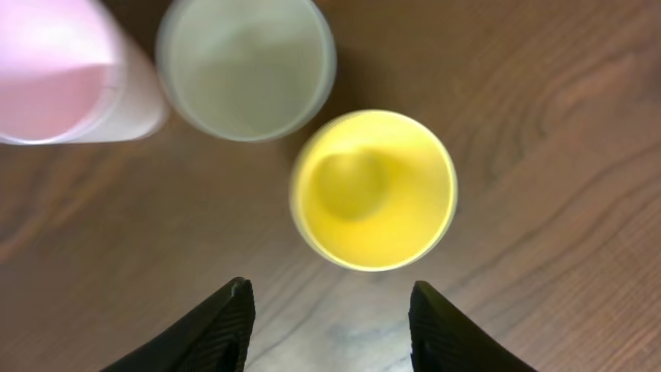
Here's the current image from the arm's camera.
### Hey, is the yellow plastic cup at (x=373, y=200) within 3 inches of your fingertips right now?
no

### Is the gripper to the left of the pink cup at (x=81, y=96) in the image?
no

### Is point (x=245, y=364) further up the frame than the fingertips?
no

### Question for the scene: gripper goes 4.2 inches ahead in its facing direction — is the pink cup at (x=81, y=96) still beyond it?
yes

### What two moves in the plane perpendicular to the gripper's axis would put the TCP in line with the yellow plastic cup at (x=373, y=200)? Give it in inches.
right 1.3 inches and down 1.5 inches

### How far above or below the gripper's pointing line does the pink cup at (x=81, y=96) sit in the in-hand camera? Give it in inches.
up 1.3 inches

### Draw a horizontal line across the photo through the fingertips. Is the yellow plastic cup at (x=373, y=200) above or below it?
above

